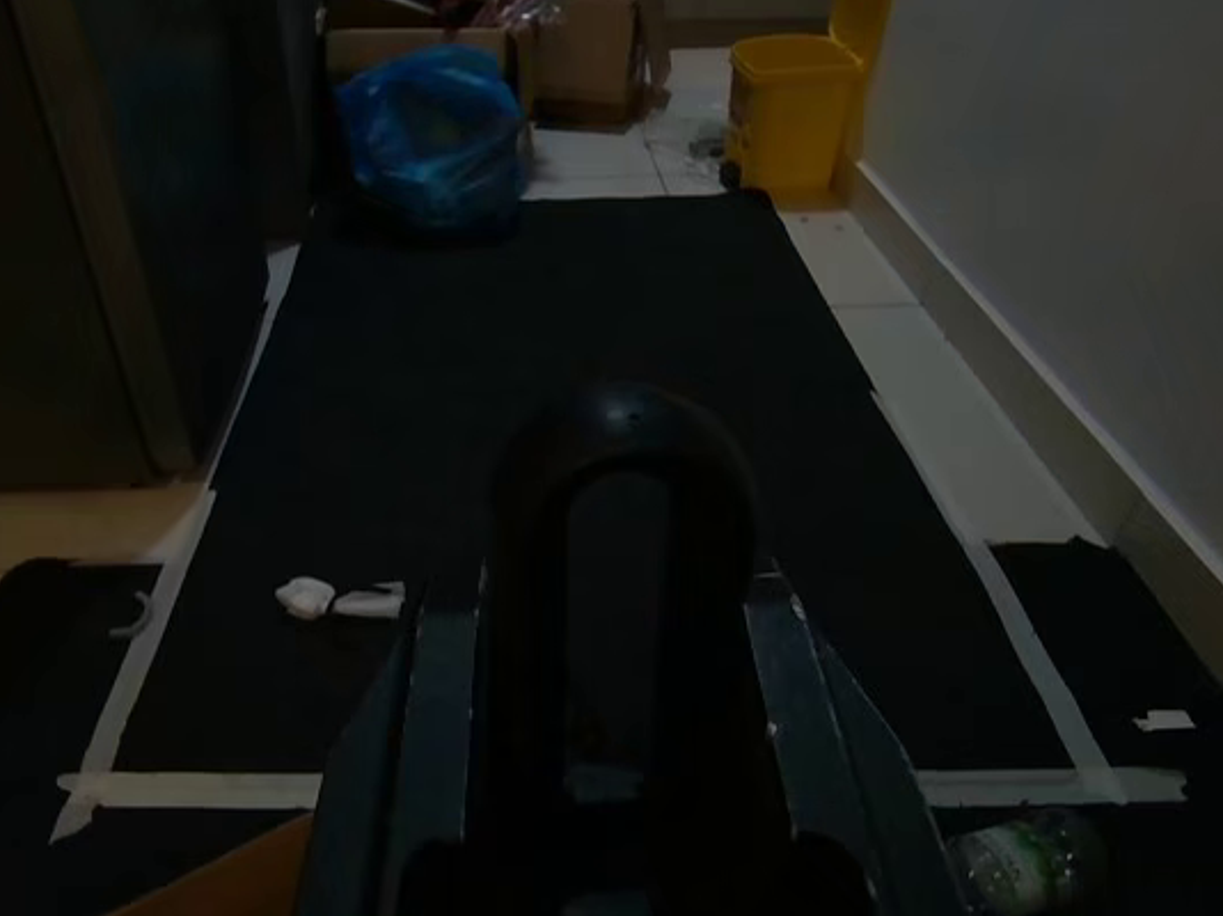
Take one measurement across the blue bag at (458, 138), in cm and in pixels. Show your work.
Physical size ~ 30.4 cm
Edge pixels: (353, 161), (523, 124)
Apparent size = sqrt((523 - 353)**2 + (161 - 124)**2) = 174 px
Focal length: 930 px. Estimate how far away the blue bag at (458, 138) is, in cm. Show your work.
Distance = focal length * physical size / apparent size = 930 * 30.4 / 174 = 162.5 cm
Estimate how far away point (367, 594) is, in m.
0.976
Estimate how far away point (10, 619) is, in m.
0.977
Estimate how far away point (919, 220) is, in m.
1.443
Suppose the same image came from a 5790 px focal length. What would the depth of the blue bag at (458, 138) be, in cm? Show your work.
Distance = focal length * physical size / apparent size = 5790 * 30.4 / 174 = 1011.6 cm
